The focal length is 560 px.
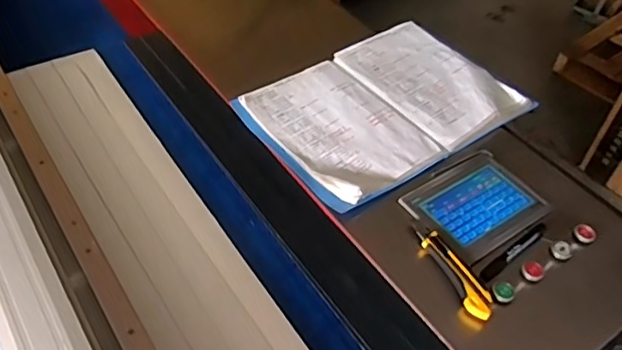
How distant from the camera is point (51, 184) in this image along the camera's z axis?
28.75 inches

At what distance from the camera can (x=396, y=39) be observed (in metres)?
1.124

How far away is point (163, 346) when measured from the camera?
677mm

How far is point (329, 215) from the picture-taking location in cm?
83.0

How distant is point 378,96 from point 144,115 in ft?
1.351

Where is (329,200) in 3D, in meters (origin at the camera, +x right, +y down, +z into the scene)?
(0.027, 0.037, 0.835)

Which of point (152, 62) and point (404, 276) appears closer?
point (404, 276)

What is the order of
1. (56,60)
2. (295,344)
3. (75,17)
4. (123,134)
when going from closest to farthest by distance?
(295,344), (123,134), (56,60), (75,17)

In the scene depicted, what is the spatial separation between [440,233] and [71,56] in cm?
74.6

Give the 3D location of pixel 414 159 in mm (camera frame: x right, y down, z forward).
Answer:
(168, -26, 908)

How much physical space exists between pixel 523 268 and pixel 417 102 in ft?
1.144

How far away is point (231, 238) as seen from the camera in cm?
78.7

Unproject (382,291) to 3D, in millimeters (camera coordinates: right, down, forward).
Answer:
(95, 154, 752)

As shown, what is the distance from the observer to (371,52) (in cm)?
108.4

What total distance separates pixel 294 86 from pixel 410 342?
50.4 centimetres

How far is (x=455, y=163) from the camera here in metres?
0.917

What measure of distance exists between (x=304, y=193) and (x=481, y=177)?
285mm

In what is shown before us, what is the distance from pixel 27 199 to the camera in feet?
2.269

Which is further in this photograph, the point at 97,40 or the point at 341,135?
the point at 97,40

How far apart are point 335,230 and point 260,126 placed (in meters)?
0.239

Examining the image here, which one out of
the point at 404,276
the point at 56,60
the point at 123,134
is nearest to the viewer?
the point at 404,276

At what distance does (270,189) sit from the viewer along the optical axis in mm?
860

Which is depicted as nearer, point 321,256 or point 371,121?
point 321,256
